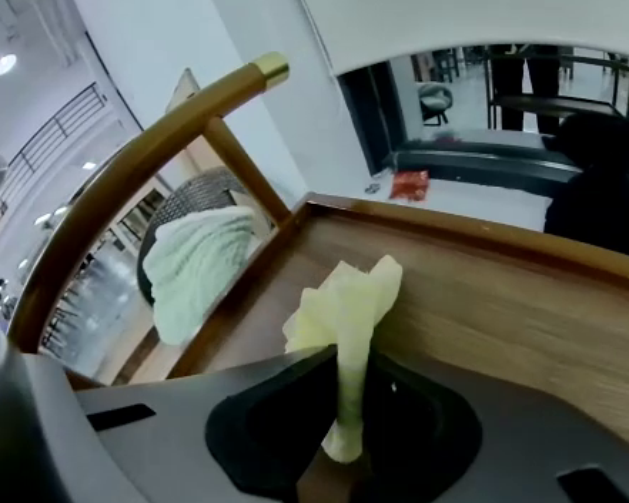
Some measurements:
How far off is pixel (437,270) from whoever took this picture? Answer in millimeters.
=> 112 mm
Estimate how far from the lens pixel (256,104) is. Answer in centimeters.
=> 42.9 cm
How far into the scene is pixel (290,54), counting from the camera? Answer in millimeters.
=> 390 mm
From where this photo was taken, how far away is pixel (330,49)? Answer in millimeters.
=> 405 mm
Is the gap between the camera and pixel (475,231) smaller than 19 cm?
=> yes
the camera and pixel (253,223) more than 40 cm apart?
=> yes
